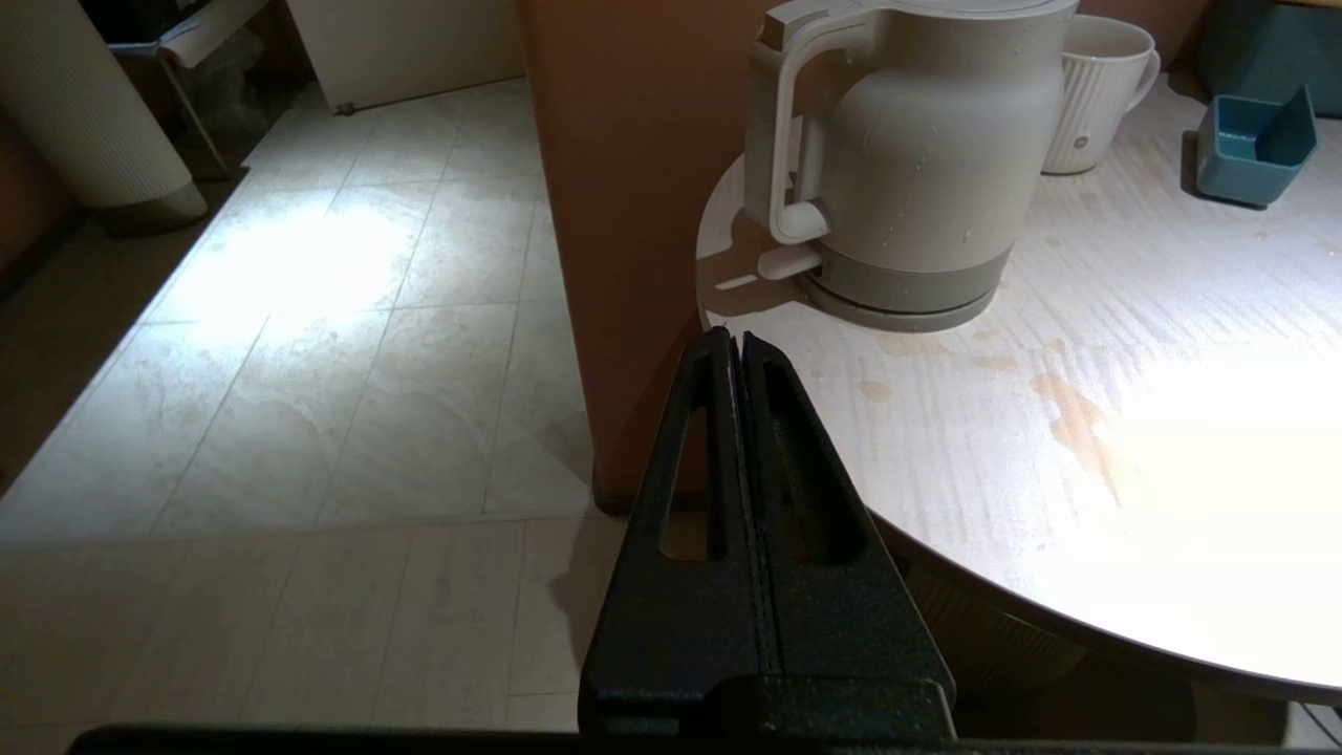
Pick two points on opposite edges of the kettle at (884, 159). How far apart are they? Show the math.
Actual span ~ 16.2 cm
Opposite edges: (745, 153), (1040, 167)
Span in the image = sqrt((1040 - 745)**2 + (167 - 153)**2) = 295 px
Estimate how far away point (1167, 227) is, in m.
0.525
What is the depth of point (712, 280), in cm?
48.6
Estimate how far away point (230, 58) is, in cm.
227.2
